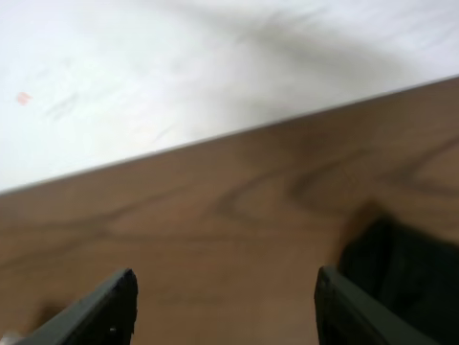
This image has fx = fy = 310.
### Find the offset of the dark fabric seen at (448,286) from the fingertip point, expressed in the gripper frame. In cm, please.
20.2 cm to the right, 13.6 cm down and 12.9 cm forward, relative to the hand.

